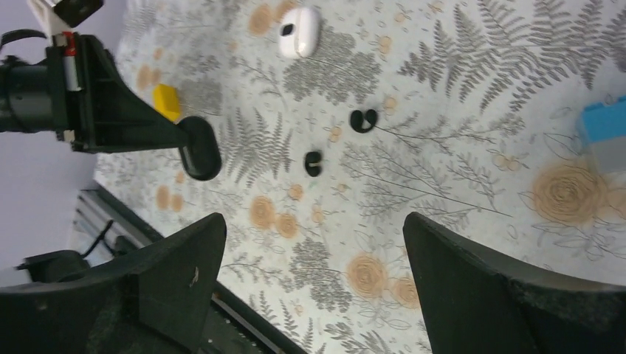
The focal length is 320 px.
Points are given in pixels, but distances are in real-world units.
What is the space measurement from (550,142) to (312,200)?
21.2cm

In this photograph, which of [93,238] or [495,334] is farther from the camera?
[93,238]

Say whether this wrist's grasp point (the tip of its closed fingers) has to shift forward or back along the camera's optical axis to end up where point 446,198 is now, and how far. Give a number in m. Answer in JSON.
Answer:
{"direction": "forward", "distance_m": 0.115}

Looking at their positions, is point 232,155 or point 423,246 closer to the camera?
point 423,246

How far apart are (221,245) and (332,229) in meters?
0.193

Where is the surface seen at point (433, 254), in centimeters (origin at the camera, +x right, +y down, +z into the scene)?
(4.2, 2.6, 11.3)

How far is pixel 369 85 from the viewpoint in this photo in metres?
0.308

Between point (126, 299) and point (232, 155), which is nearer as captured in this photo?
point (126, 299)

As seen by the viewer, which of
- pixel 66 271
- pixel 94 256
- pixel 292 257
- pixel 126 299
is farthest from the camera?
pixel 94 256

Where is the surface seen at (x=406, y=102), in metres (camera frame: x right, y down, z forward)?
(0.081, -0.070, 0.287)

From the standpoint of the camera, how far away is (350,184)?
31.6 centimetres

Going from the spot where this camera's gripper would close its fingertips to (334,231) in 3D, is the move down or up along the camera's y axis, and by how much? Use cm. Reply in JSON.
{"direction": "down", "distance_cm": 3.3}

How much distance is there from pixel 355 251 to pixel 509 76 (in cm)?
19.7

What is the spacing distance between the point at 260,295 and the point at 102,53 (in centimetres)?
29.2

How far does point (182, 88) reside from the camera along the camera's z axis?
0.484 meters

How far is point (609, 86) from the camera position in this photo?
209 mm

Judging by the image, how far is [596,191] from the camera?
0.693 feet

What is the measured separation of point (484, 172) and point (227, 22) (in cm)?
37.5

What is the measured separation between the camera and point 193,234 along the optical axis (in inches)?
4.41

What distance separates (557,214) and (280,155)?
0.860 ft

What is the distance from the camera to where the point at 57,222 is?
67.6cm

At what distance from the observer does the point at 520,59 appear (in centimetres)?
23.9

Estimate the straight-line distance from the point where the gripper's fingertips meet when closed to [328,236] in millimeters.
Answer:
183

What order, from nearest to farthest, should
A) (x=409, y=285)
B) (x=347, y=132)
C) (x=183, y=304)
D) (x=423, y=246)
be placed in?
(x=183, y=304) < (x=423, y=246) < (x=409, y=285) < (x=347, y=132)

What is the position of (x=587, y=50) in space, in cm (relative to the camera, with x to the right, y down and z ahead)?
(18.6, -8.9, 21.6)

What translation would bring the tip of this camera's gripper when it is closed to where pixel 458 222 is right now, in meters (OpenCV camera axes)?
(0.117, 0.016, 0.109)

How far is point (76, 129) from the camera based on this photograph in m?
0.270
